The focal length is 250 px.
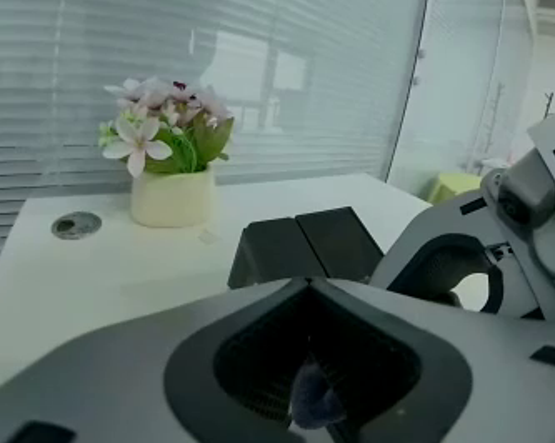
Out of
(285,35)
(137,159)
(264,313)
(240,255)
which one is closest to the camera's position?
(264,313)

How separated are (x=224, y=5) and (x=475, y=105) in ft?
4.671

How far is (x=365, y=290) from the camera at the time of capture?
0.101 m

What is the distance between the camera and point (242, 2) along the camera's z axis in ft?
1.126

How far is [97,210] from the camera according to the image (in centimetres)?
34.6

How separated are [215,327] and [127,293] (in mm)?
214

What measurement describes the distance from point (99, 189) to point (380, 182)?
26.01 inches

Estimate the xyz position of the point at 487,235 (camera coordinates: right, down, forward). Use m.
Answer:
(0.111, 0.014, 0.112)

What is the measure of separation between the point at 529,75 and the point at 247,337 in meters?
3.703

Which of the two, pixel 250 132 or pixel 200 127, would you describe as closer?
pixel 200 127

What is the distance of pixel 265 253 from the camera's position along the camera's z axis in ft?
0.617

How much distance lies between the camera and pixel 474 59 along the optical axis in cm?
84.3

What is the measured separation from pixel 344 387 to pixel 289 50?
535 mm

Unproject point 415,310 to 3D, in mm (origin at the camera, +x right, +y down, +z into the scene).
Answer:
(42, 30, 74)

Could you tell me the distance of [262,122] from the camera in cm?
49.7

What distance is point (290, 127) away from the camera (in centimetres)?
53.6

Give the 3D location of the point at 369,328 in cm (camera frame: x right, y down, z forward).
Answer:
(2.6, 3.3, 7.4)

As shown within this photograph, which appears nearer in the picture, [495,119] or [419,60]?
[419,60]

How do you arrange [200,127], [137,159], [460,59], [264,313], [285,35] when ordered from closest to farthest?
[264,313] < [137,159] < [200,127] < [285,35] < [460,59]

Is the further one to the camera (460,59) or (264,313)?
(460,59)

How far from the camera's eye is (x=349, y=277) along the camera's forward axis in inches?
7.94

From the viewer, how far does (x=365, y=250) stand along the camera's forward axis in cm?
22.9

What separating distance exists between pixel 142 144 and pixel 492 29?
69.18 inches
